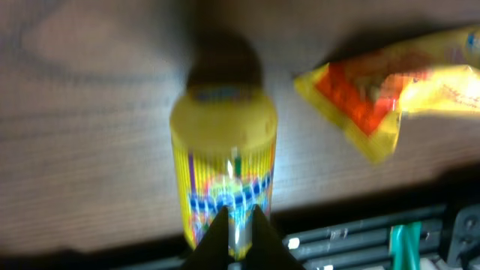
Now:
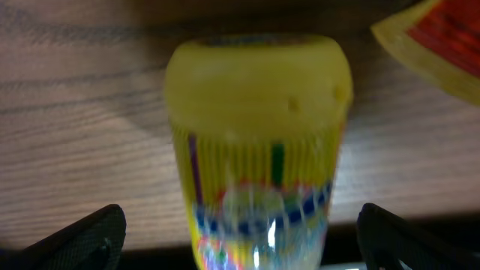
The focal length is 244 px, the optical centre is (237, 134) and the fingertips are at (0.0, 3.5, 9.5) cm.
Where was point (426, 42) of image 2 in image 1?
[321, 92]
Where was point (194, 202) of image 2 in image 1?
[189, 190]
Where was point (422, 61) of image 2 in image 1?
[318, 105]
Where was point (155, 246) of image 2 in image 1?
[144, 240]
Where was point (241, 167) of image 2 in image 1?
[218, 167]
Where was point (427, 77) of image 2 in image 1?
[320, 114]
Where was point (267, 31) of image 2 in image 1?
[221, 81]
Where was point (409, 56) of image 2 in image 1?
[312, 100]
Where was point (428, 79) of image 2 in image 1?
[321, 114]
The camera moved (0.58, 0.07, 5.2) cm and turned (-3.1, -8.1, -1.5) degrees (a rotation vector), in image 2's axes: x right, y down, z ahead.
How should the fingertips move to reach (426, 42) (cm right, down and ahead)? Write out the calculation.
In image 1: (321, 92)
Lens distortion: small
Corrected for the turn = (321, 92) rotated by (3.1, 8.1, 1.5) degrees = (364, 78)
Parallax in x = 364 - 426 = -62 px
Pixels from centre = 364 - 237 = 127 px
Depth = (focal length × move right - pixels from centre × move ahead) / parallax = (244 × 0.58 - 127 × 5.2) / (-62) = (141.52 - 660.4) / (-62) = -518.88 / (-62) = 8.4 cm
Right of the camera = (x - centre x) × depth / focal length = (426 - 237) × 8.4 / 244 = 6.5 cm
Down from the camera = (y - centre y) × depth / focal length = (42 - 134) × 8.4 / 244 = -3.2 cm
Offset = (right, down, depth) - fingertips = (6.5, -3.2, 8.4) - (0.0, 3.5, 9.5) = (6.5, -6.7, -1.1) cm
Between the fingers? no
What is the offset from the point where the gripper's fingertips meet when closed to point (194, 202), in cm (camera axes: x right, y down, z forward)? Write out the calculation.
In image 1: (189, 190)
Lens distortion: small
Corrected for the turn = (189, 190) rotated by (3.1, 8.1, 1.5) degrees = (223, 175)
Parallax in x = 223 - 194 = 29 px
Pixels from centre = 223 - 237 = -14 px
Depth = (focal length × move right - pixels from centre × move ahead) / parallax = (244 × 0.58 - (-14) × 5.2) / 29 = (141.52 - (-72.8)) / 29 = 214.32 / 29 = 7.4 cm
Right of the camera = (x - centre x) × depth / focal length = (194 - 237) × 7.4 / 244 = -1.3 cm
Down from the camera = (y - centre y) × depth / focal length = (202 - 134) × 7.4 / 244 = 2.1 cm
Offset = (right, down, depth) - fingertips = (-1.3, 2.1, 7.4) - (0.0, 3.5, 9.5) = (-1.3, -1.4, -2.1) cm
Between the fingers? no
